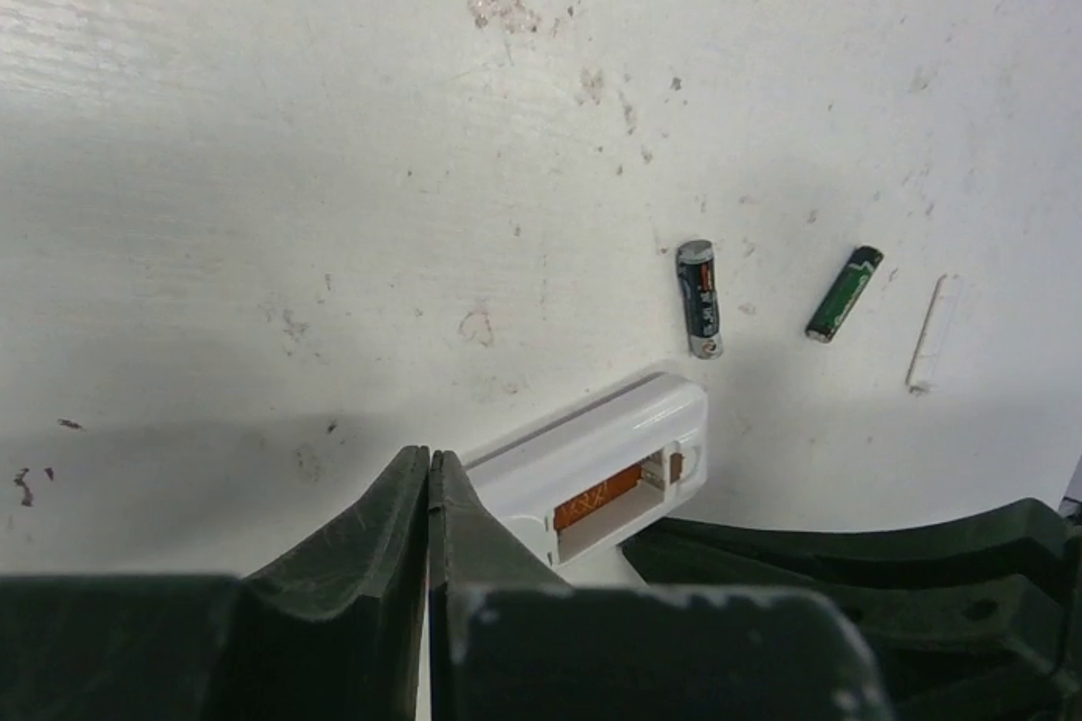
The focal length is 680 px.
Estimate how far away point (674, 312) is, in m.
0.232
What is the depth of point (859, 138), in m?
0.257
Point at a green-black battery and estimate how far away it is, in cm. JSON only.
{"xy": [865, 258], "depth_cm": 27.4}
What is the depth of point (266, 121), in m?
0.144
